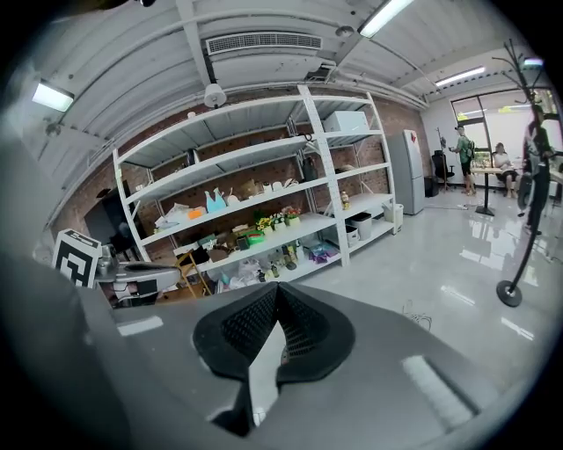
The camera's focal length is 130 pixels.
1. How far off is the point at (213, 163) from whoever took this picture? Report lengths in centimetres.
89.8 centimetres
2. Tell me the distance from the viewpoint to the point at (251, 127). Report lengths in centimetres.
132.5 centimetres
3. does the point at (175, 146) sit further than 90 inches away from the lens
nope
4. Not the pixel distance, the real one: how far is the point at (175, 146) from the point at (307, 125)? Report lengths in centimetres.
164.6 centimetres
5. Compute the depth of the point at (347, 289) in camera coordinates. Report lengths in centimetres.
107.8 centimetres
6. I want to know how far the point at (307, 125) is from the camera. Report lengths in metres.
1.555 metres
